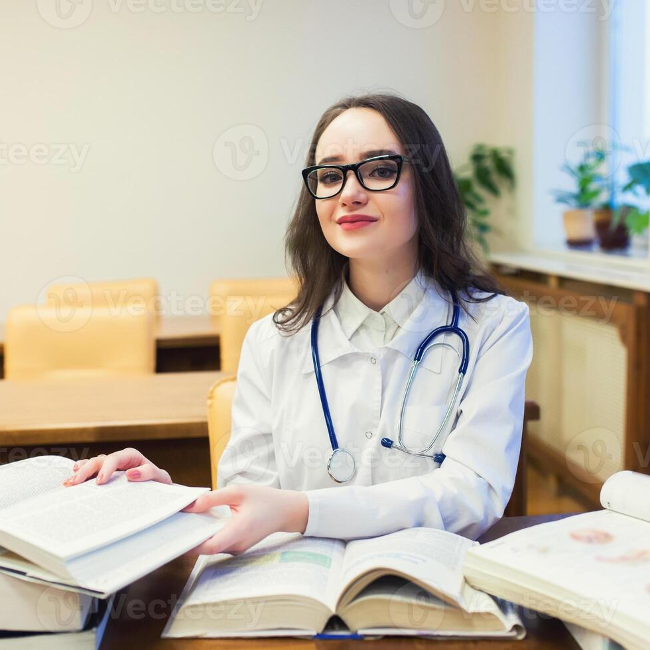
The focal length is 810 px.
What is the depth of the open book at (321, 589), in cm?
81.0
